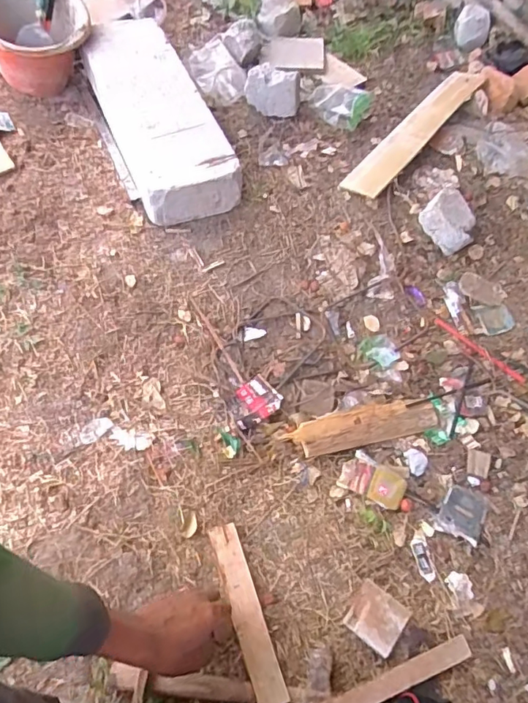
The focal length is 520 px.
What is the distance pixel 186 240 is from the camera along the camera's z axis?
3.426ft

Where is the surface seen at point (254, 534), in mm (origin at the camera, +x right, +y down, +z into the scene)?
(-14, 271, 767)

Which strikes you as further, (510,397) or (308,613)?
(510,397)

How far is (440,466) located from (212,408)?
395 millimetres

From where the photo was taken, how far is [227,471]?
826 mm

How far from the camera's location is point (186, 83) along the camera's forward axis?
1116mm

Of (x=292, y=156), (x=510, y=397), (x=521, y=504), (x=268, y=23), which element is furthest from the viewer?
(x=268, y=23)

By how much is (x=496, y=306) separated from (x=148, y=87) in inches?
33.87

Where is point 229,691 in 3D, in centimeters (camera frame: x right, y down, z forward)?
(-4.2, 42.1, 64.0)

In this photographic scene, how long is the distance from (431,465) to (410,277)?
38.9cm

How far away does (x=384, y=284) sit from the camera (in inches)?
40.97

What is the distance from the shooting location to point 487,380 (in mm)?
944

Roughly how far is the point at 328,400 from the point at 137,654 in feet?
1.653

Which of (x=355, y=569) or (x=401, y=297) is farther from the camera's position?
(x=401, y=297)

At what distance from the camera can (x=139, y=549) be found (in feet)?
2.428

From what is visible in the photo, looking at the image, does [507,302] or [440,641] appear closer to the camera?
[440,641]

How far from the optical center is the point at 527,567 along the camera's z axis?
77.8 centimetres

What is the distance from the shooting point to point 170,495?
0.796m

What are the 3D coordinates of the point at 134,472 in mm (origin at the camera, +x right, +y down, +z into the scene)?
(-204, 190, 813)

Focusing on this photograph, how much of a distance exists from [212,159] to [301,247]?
247 mm

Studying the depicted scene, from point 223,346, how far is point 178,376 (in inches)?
3.88

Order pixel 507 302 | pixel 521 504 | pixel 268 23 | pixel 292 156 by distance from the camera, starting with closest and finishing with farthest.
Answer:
1. pixel 521 504
2. pixel 507 302
3. pixel 292 156
4. pixel 268 23

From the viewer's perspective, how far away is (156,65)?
1159 millimetres
